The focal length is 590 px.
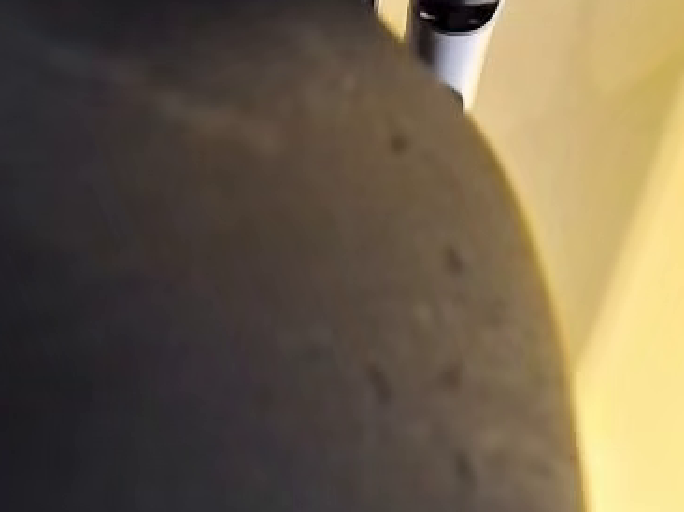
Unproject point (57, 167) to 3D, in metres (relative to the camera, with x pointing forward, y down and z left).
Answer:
(0.042, -0.006, 0.021)

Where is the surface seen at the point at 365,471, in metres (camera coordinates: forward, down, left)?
(0.048, 0.017, -0.002)

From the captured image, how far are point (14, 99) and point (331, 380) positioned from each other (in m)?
0.03

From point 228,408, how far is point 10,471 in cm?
1.4

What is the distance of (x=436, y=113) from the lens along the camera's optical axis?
2.63 inches

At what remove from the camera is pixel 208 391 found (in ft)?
0.14

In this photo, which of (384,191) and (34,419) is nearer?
(34,419)

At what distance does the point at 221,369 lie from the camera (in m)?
0.04

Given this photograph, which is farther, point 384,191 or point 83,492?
point 384,191

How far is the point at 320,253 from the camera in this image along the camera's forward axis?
5.0 cm

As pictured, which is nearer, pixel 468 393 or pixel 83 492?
pixel 83 492

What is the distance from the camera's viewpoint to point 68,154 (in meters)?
0.04

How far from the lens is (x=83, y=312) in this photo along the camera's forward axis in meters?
0.04

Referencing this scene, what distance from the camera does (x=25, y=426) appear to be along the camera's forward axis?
36 mm

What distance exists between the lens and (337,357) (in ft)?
0.16

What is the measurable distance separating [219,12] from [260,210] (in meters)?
0.02

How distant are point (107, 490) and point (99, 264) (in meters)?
0.01

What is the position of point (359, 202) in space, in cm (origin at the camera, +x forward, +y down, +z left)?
(5.4, -0.5, -0.2)

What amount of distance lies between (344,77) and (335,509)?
0.04 m

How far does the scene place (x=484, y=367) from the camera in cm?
6.0
